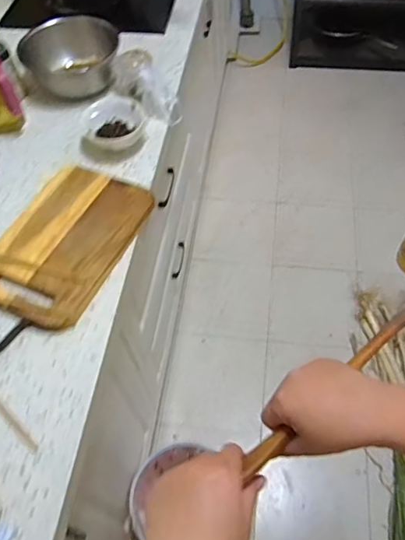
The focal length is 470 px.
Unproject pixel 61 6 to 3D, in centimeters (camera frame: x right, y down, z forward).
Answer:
(-38.1, -71.7, 128.6)

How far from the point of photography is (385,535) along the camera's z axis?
1227 millimetres

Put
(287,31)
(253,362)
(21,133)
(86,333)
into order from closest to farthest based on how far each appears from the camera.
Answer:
(86,333) → (21,133) → (253,362) → (287,31)

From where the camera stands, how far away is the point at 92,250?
30.57 inches

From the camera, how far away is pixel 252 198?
193.5 centimetres

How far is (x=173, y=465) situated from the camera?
112.2 cm

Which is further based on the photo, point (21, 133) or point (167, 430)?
point (167, 430)

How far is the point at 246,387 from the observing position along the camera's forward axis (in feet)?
5.045

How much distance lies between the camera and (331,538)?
124.7 cm

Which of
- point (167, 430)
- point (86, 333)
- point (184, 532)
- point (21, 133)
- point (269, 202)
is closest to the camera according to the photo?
point (184, 532)

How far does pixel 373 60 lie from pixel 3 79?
7.376 feet

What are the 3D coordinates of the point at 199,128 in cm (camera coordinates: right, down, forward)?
(-0.9, -55.4, 183.8)

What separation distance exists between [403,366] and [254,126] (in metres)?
1.217

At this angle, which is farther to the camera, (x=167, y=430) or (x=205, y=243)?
(x=205, y=243)

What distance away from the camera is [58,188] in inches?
34.24

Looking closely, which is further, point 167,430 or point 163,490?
point 167,430

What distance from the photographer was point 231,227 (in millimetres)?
1883

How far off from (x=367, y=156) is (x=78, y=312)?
182.0 cm

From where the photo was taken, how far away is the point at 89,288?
2.424 feet

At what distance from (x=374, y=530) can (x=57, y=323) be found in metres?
1.052

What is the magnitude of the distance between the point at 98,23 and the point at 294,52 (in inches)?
69.91

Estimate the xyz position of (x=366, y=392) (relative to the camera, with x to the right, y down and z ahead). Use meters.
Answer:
(0.132, 0.099, 0.374)

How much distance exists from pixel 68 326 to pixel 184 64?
0.695m
